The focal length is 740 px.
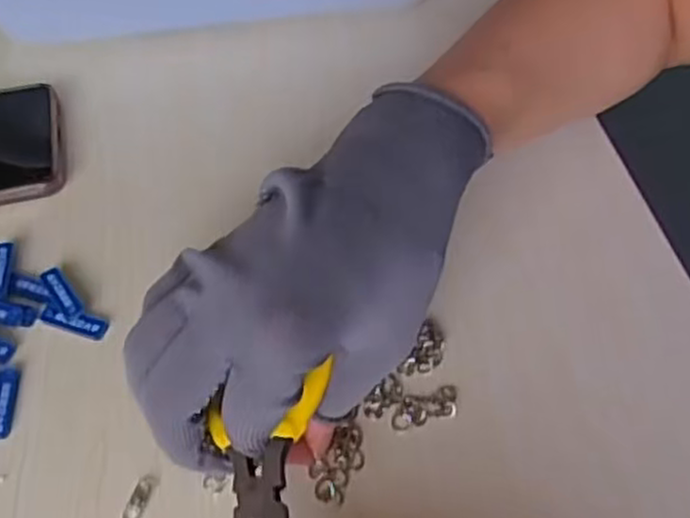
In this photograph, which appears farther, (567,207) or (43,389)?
(567,207)

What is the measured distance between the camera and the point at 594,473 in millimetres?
289

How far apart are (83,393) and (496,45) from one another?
0.704ft

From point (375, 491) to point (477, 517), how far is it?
0.04 m

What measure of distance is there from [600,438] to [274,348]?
0.14 m

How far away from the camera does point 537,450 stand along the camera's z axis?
11.47 inches

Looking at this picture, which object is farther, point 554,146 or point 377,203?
point 554,146

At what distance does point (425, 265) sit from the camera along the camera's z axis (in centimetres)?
24.9

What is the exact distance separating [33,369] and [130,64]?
0.18 meters

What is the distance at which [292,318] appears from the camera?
0.23 metres

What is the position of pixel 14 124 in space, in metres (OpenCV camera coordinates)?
(-0.197, -0.080, 0.432)

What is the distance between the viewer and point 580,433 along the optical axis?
29.5 cm

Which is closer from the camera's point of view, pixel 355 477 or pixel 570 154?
pixel 355 477

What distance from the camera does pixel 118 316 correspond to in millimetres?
320

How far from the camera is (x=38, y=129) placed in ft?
1.43

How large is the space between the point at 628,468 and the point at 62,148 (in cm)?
29.5

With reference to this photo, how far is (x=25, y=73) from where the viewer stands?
40.2 cm

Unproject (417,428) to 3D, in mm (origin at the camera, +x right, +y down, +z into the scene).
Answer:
(27, 64, 289)

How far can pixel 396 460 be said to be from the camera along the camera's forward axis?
284mm

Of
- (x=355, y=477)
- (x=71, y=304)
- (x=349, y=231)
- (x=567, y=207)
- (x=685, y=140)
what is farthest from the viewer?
(x=685, y=140)

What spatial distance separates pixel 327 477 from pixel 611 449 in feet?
0.36

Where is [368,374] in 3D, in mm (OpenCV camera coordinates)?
(8, 39, 259)

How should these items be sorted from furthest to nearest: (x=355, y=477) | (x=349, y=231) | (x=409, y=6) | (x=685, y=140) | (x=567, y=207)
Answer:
(x=685, y=140) → (x=409, y=6) → (x=567, y=207) → (x=355, y=477) → (x=349, y=231)
